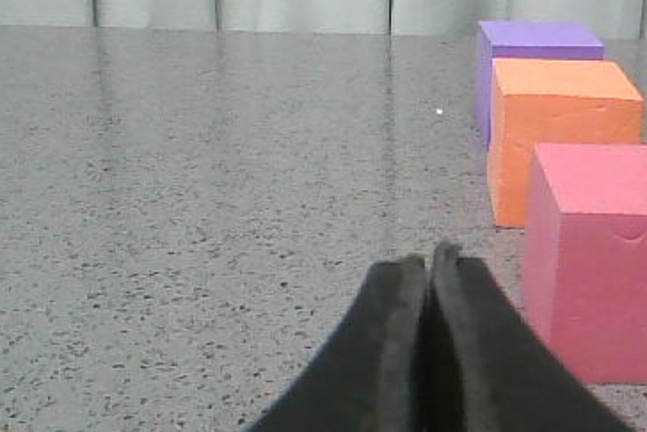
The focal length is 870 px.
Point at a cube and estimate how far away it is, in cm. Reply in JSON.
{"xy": [640, 235], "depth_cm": 26.3}
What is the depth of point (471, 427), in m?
0.08
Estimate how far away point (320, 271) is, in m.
0.35
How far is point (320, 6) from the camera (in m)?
0.73
